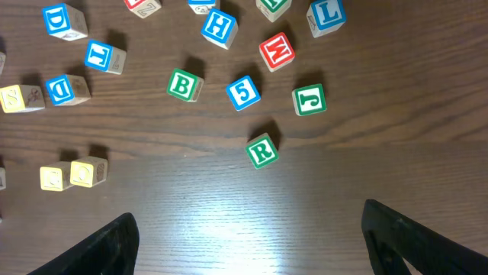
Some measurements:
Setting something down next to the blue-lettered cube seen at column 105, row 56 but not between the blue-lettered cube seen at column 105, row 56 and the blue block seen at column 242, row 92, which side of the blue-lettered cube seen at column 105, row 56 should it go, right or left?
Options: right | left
left
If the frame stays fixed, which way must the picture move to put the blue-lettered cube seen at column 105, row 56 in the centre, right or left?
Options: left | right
right
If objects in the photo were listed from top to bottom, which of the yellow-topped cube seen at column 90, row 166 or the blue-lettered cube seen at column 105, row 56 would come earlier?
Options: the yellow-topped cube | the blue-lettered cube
the blue-lettered cube
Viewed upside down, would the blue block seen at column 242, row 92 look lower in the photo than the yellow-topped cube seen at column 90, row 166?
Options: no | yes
yes
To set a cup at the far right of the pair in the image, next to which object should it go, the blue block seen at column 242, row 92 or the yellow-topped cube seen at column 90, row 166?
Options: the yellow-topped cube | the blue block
the blue block
